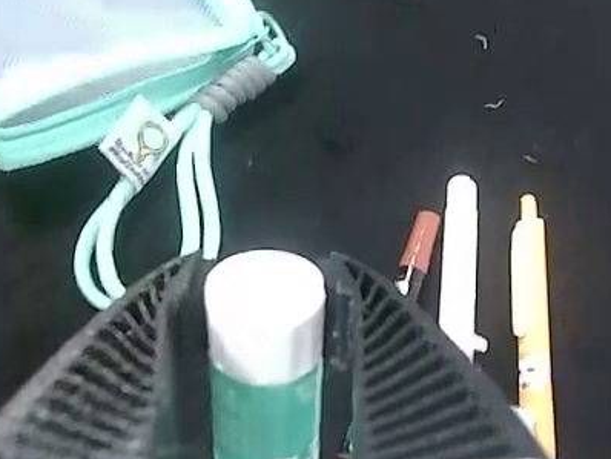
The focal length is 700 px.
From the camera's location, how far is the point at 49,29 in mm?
285

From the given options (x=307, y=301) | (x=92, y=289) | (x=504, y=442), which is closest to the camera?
(x=504, y=442)

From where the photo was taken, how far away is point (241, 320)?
0.117m

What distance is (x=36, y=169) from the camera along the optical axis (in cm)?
26.4

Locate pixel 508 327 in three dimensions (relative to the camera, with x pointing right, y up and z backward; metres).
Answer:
(0.073, -0.035, -0.254)

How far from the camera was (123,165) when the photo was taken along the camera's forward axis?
0.835 feet

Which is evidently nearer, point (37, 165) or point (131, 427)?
point (131, 427)

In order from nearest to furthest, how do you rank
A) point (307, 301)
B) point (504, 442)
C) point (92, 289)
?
point (504, 442) → point (307, 301) → point (92, 289)

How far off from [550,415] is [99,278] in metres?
0.160

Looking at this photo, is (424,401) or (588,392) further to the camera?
(588,392)

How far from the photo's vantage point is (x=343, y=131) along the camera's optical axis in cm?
28.3

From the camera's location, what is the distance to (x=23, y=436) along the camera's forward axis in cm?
8.9

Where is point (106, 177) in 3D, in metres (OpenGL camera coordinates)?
(-0.075, 0.020, -0.265)

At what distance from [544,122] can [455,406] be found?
0.749 ft

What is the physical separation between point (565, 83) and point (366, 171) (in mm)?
106

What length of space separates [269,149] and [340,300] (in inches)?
6.30

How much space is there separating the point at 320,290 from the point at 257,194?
14.8 cm

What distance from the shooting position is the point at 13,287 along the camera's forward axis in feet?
0.803

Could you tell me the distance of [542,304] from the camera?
0.835ft

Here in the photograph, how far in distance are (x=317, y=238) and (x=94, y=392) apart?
0.169 m

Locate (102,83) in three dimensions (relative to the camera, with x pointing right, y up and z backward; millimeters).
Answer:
(-75, 54, -254)

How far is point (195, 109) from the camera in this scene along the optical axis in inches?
10.68

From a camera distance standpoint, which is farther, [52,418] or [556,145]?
[556,145]
